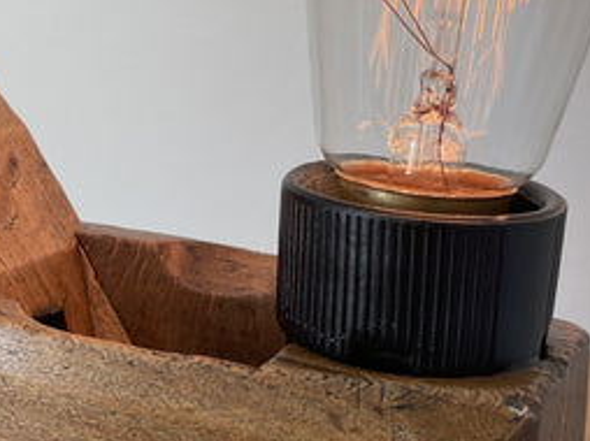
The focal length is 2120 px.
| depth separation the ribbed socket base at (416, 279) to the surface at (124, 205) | 29.0 centimetres |
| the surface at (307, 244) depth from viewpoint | 33.0 centimetres |
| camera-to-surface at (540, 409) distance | 31.1 centimetres |
